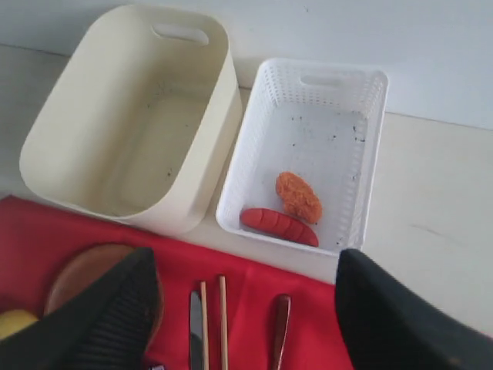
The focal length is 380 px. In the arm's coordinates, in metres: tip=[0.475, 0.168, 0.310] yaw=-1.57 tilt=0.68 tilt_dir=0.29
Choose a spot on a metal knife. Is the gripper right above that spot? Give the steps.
Metal knife: at (196, 304)
Where the gripper would land: (303, 284)
Offset right in the picture ≈ -0.123 m
Offset up in the picture ≈ -0.025 m
Picture right, in the arm's axes = (cos(yaw), sin(yaw)) = (cos(-1.57), sin(-1.57)) = (0.001, -1.000)
Picture up, in the arm's axes = (-sin(yaw), cos(yaw)) = (1.000, 0.001)
Move = offset right × picture right + offset up × picture up = -0.123 × (0.001, -1.000) + (-0.025) × (1.000, 0.001) = (-0.025, 0.123) m
New position = tip + move = (0.475, 0.168) + (-0.025, 0.123) = (0.450, 0.291) m
Distance to move = √((-0.025)² + 0.123²) = 0.126 m
Lined up (within 0.02 m)? 0.126 ≥ 0.02, so no
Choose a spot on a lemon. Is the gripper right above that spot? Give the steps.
Lemon: at (14, 320)
Where the gripper would land: (303, 284)
Offset right in the picture ≈ -0.324 m
Offset up in the picture ≈ -0.044 m
Picture right, in the arm's axes = (cos(yaw), sin(yaw)) = (cos(-1.57), sin(-1.57)) = (0.001, -1.000)
Picture up, in the arm's axes = (-sin(yaw), cos(yaw)) = (1.000, 0.001)
Move = offset right × picture right + offset up × picture up = -0.324 × (0.001, -1.000) + (-0.044) × (1.000, 0.001) = (-0.044, 0.324) m
New position = tip + move = (0.475, 0.168) + (-0.044, 0.324) = (0.431, 0.492) m
Distance to move = √((-0.044)² + 0.324²) = 0.327 m
Lined up (within 0.02 m)? 0.327 ≥ 0.02, so no
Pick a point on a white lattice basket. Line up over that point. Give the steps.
White lattice basket: at (313, 115)
Where the gripper would land: (303, 284)
Offset right in the picture ≈ 0.019 m
Offset up in the picture ≈ 0.214 m
Picture right, in the arm's axes = (cos(yaw), sin(yaw)) = (cos(-1.57), sin(-1.57)) = (0.001, -1.000)
Picture up, in the arm's axes = (-sin(yaw), cos(yaw)) = (1.000, 0.001)
Move = offset right × picture right + offset up × picture up = 0.019 × (0.001, -1.000) + 0.214 × (1.000, 0.001) = (0.214, -0.019) m
New position = tip + move = (0.475, 0.168) + (0.214, -0.019) = (0.689, 0.149) m
Distance to move = √(0.214² + (-0.019)²) = 0.215 m
Lined up to begin with (within 0.02 m)? 0.215 ≥ 0.02, so no
